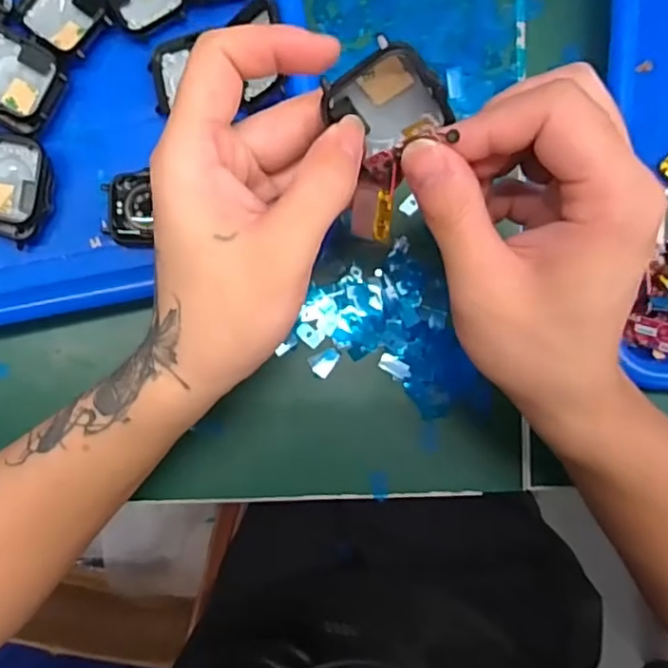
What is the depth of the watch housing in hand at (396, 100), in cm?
20.8
